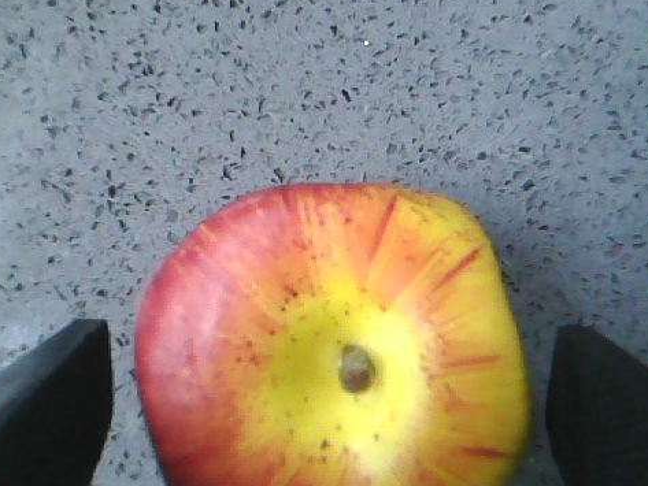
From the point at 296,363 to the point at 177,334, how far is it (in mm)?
19

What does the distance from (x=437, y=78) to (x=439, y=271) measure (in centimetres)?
7.9

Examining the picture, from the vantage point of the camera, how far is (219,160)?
6.48 inches

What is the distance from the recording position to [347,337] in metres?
0.102

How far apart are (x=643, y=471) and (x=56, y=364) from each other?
79mm

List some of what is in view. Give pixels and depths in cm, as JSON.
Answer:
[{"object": "apple", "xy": [332, 390], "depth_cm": 10.3}]

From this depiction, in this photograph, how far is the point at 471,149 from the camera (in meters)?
0.166

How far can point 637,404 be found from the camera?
0.286ft

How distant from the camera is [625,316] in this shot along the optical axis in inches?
6.58

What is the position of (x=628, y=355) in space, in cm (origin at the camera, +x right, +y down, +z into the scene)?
(4.7, 1.7, 10.6)

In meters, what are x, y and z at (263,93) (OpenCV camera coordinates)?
(-0.015, -0.037, 0.165)

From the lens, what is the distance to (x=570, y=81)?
168 millimetres

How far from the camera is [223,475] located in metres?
0.102

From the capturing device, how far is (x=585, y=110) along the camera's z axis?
0.551 feet

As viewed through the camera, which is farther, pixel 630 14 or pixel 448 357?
pixel 630 14

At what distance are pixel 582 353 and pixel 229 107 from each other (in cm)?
10.1

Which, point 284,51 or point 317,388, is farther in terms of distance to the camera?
point 284,51

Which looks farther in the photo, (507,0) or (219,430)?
(507,0)
